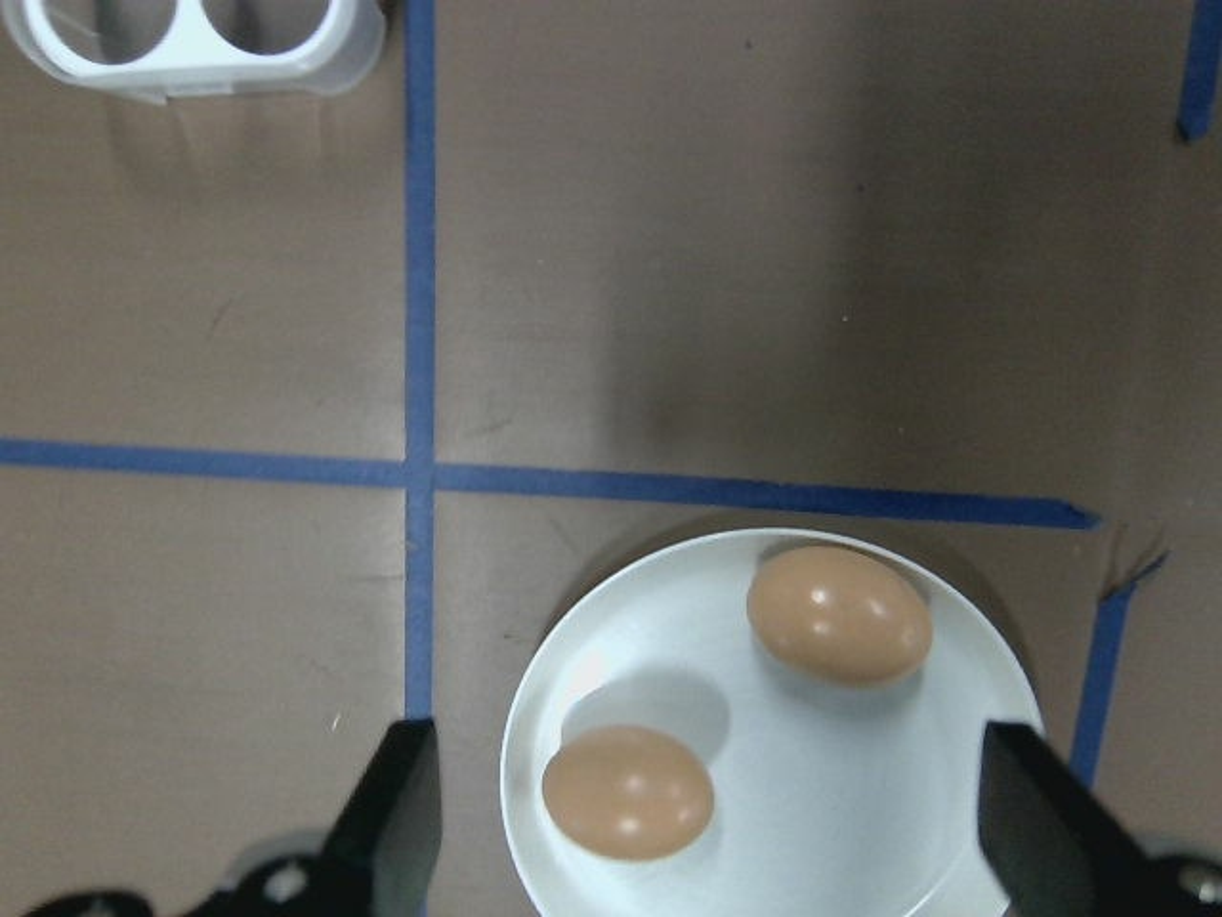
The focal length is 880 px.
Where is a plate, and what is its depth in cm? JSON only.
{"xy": [821, 812], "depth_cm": 31.0}
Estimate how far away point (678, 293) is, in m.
0.285
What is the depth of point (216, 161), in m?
0.286
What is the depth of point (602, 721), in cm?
30.7
